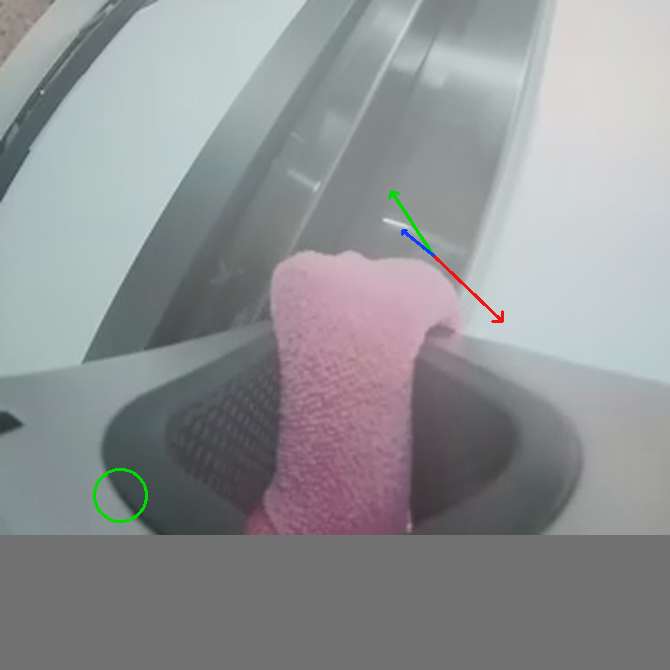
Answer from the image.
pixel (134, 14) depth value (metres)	1.193
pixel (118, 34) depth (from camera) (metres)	1.148
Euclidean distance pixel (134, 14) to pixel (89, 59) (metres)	0.311
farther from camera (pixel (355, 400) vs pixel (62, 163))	pixel (62, 163)
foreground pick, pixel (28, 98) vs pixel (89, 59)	pixel (89, 59)
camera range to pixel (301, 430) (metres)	0.106
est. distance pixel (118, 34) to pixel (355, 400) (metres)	1.773
